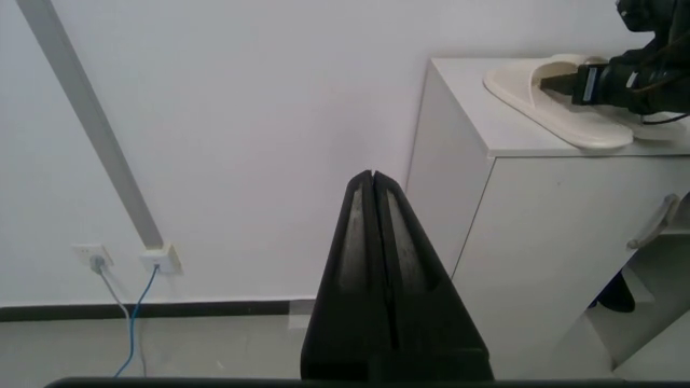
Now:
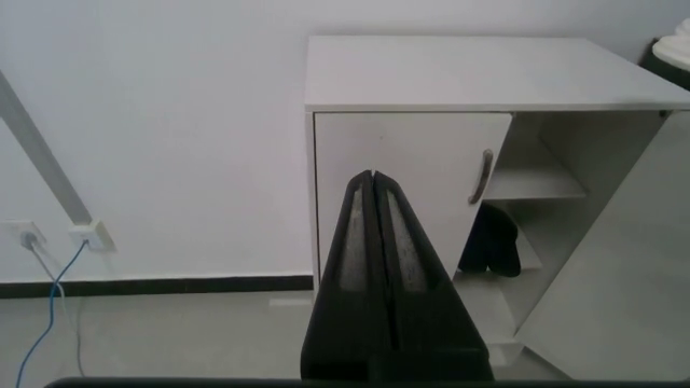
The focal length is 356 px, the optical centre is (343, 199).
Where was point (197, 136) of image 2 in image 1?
[288, 160]
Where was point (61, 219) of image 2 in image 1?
[133, 243]
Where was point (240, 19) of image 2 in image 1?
[355, 40]
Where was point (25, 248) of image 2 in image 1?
[94, 272]
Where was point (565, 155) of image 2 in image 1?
out of view
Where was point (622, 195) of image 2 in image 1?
out of view
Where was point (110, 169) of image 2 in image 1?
[191, 194]
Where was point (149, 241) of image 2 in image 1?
[219, 265]
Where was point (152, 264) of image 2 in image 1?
[218, 287]
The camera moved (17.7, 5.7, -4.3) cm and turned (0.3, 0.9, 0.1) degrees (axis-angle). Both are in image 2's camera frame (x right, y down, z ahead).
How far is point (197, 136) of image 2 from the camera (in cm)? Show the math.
Match in image 1: (288, 160)
Lens distortion: small
With the camera's turn undone = (288, 160) rotated by (-0.3, -0.9, -0.1) degrees = (282, 162)
Shift in x = 282 - 197 = 85 px
Pixels from centre = 282 - 343 = -61 px
Depth = (focal length · move right - pixels from centre · move ahead) / shift = (356 · 17.7 - (-61) · (-4.3)) / 85 = (6301.2 - 262.3) / 85 = 6038.9 / 85 = 71.0 cm
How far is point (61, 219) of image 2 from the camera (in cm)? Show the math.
Match in image 1: (133, 243)
Lens distortion: small
With the camera's turn undone = (133, 243) rotated by (-0.3, -0.9, -0.1) degrees = (125, 246)
Shift in x = 125 - 61 = 64 px
Pixels from centre = 125 - 343 = -218 px
Depth = (focal length · move right - pixels from centre · move ahead) / shift = (356 · 17.7 - (-218) · (-4.3)) / 64 = (6301.2 - 937.4) / 64 = 5363.8 / 64 = 83.8 cm
